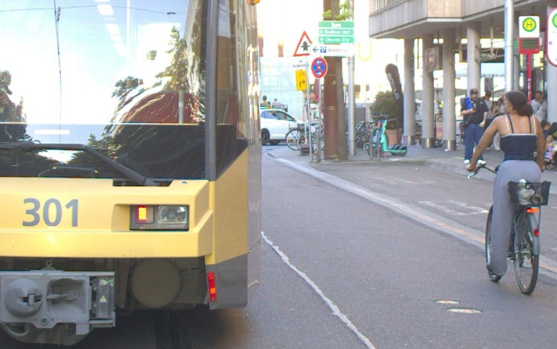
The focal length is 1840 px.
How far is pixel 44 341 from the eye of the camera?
33.0 feet

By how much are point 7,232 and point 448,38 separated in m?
52.9

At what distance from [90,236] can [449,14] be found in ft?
144

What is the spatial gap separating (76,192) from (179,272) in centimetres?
109

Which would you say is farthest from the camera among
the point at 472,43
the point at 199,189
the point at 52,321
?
the point at 472,43

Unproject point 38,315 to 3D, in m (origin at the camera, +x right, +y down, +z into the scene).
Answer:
(-1.25, 0.73, 9.57)

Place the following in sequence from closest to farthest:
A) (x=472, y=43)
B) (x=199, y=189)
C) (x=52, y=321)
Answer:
(x=52, y=321) → (x=199, y=189) → (x=472, y=43)

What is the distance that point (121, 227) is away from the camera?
391 inches

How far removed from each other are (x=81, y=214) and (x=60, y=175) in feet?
0.97

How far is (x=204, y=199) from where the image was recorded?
10.1 m

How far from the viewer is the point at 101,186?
10.1 meters

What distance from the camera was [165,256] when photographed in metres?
9.97

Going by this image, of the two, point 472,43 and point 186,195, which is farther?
point 472,43

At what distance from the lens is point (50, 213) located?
990 centimetres

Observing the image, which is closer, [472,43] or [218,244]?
[218,244]

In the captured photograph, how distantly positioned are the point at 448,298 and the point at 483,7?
37.3 metres

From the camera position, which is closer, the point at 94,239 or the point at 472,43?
the point at 94,239

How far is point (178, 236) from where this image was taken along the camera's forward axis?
398 inches

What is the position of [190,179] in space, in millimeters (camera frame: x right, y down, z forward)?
(-488, 29, 10190)

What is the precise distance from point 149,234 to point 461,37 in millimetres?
48348

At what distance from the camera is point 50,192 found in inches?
393

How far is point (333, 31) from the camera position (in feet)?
163

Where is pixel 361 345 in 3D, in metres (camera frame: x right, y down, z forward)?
(0.54, 1.10, 12.09)
